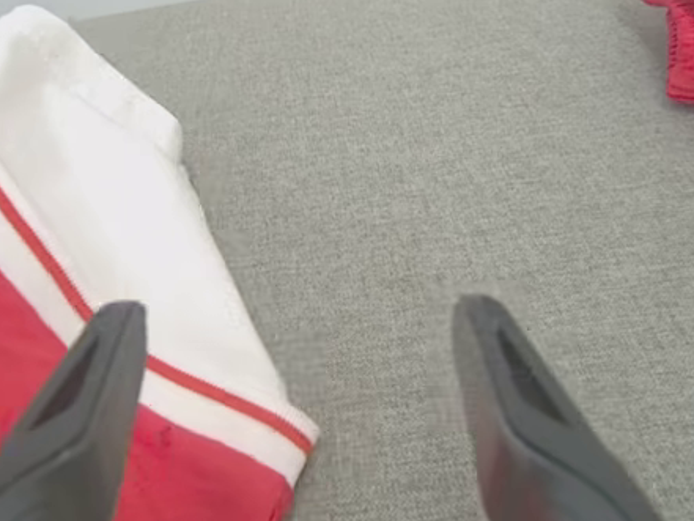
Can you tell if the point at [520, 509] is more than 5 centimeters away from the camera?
yes
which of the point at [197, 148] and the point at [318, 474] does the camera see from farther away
The point at [197, 148] is more distant.
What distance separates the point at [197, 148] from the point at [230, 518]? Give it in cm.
~15.5 centimeters
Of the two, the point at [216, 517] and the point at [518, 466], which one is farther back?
The point at [216, 517], by depth.
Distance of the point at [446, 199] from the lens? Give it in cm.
Roughly 24.5 centimeters.
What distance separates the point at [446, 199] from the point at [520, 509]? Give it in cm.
I'd say 17.0 centimeters.
